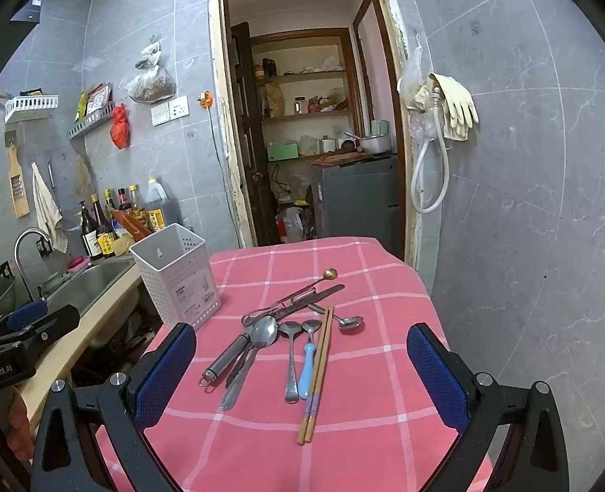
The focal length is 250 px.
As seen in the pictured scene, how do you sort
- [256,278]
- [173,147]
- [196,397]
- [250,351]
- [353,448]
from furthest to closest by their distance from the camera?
[173,147] → [256,278] → [250,351] → [196,397] → [353,448]

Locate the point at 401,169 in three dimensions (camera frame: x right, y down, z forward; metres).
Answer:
(0.434, -0.337, 0.996)

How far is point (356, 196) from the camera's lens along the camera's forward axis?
1.31 metres

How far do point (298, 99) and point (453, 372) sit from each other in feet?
7.43

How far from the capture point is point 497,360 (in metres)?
0.56

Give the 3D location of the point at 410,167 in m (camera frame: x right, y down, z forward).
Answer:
(0.437, -0.321, 0.913)

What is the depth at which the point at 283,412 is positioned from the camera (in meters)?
0.24

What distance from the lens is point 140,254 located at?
1.177ft

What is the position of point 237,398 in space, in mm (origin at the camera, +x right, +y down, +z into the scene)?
(-78, 182, 252)

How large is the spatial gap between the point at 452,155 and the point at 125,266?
4.169ft

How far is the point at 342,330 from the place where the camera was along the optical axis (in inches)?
13.67

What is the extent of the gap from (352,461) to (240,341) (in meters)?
0.23

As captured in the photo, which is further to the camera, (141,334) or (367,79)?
(367,79)

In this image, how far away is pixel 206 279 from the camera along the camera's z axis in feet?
1.39

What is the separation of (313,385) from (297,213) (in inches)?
68.23

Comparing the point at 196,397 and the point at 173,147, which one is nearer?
the point at 196,397

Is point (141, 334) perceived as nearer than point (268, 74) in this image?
Yes

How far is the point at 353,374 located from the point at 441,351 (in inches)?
9.09

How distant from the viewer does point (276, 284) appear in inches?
20.05

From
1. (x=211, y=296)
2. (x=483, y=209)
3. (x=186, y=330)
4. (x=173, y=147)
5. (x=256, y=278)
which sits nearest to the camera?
(x=186, y=330)

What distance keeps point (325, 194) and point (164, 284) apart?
1.07 metres

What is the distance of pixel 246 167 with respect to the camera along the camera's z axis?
1.01 m

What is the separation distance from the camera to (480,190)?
25.24 inches
